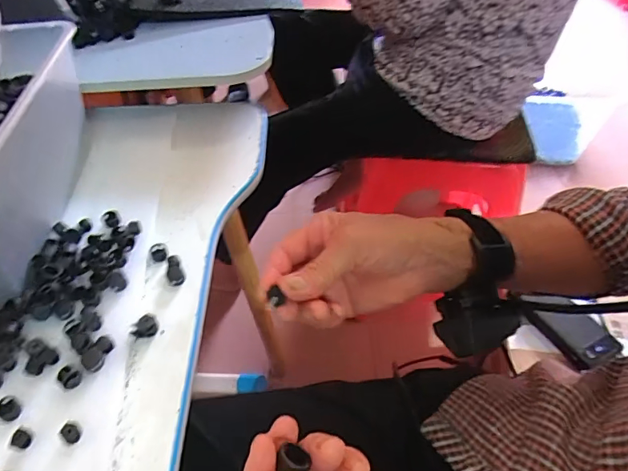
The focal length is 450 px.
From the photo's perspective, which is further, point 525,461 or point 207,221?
point 207,221

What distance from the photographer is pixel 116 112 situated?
0.576 meters

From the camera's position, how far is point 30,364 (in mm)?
343

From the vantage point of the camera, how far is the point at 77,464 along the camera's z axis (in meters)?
0.306

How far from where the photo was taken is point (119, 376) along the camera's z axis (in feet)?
1.148

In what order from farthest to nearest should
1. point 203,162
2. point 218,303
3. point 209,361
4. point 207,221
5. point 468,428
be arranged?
1. point 218,303
2. point 209,361
3. point 203,162
4. point 207,221
5. point 468,428

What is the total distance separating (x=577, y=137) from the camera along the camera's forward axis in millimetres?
1439

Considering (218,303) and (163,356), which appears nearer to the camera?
(163,356)

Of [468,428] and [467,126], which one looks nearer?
[468,428]

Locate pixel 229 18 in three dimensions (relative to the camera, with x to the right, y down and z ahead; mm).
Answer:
(-123, -313, 624)

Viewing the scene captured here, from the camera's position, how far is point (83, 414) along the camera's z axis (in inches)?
12.77

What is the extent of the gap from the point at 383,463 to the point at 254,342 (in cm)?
59.5

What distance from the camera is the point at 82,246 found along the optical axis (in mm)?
419

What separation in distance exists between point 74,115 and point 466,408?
0.520 meters

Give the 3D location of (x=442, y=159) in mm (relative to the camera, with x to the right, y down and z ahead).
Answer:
(210, -130, 786)

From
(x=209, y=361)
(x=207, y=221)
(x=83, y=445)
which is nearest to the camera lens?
(x=83, y=445)

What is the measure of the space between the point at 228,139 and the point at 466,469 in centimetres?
41.6

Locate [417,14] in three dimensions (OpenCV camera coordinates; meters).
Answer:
(0.137, -0.299, 0.618)

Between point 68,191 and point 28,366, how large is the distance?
0.801 feet

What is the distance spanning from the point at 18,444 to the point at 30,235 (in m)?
0.194

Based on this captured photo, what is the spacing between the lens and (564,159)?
143.1 cm

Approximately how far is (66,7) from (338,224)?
0.534 meters

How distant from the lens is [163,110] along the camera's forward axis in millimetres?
596
